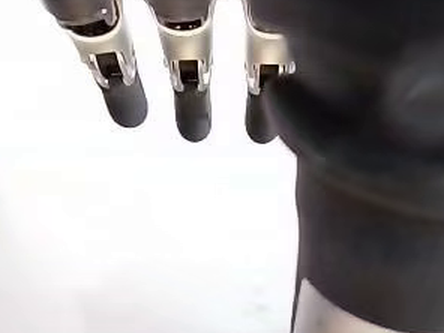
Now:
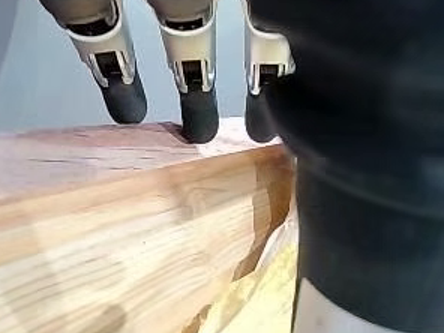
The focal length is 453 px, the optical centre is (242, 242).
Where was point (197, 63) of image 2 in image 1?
on the gripper
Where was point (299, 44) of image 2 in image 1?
on the gripper
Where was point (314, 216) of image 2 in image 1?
on the gripper
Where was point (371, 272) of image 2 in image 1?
on the gripper
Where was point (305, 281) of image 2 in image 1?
on the gripper
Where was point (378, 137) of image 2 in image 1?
on the gripper
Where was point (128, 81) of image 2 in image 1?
on the gripper
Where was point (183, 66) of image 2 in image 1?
on the gripper
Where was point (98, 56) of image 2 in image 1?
on the gripper
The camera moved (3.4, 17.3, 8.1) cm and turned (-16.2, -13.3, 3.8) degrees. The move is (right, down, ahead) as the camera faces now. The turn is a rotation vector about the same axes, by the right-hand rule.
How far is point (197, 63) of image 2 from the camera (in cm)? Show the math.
Match in image 1: it moves with the camera, so can't triangulate
Estimated depth ~ 17.0 cm
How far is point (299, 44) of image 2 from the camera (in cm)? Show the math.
Match in image 1: it moves with the camera, so can't triangulate
Estimated depth ~ 5.6 cm
